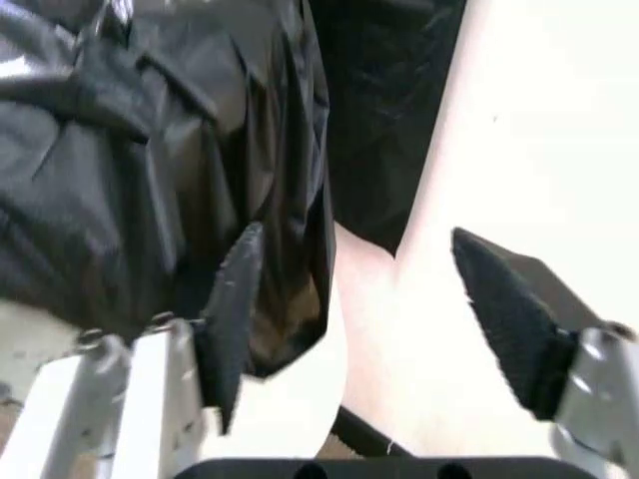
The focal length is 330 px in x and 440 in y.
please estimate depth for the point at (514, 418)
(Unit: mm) 400 mm.
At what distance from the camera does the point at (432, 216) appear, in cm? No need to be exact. 38 cm.
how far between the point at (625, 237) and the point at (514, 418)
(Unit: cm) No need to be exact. 20 cm.
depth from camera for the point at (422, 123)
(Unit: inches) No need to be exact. 13 in.
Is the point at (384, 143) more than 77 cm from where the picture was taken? No.
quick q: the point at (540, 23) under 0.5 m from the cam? Yes.
